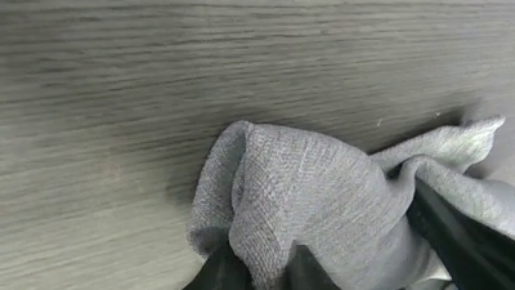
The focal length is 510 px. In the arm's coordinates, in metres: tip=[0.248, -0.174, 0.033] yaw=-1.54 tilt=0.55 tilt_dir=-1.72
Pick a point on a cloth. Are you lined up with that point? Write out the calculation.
Cloth: pixel (278, 188)
Spot straight below the gripper: (227, 193)
Error right in the image ≈ 0.008 m
Error up in the image ≈ 0.022 m
Image right, in the arm's axes = (cos(yaw), sin(yaw)) = (cos(-1.54), sin(-1.54)) = (0.031, -1.000)
Image up, in the arm's axes = (-sin(yaw), cos(yaw)) = (1.000, 0.031)
Move = error right × image right + error up × image up = 0.008 × (0.031, -1.000) + 0.022 × (1.000, 0.031) = (0.022, -0.007) m
Goal = tip + move = (0.248, -0.174) + (0.022, -0.007) = (0.270, -0.181) m
Distance to move = √(0.022² + (-0.007)²) = 0.023 m
Lined up (within 0.02 m)? 0.023 ≥ 0.02, so no
